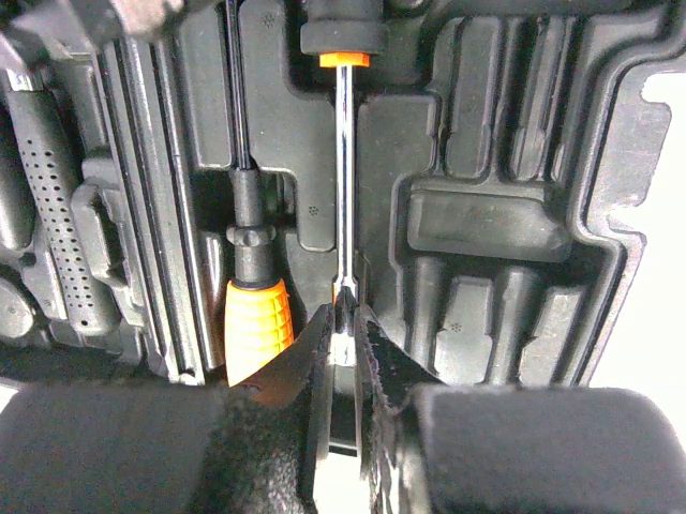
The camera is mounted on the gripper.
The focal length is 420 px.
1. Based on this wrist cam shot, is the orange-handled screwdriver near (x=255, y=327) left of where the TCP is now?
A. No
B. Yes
B.
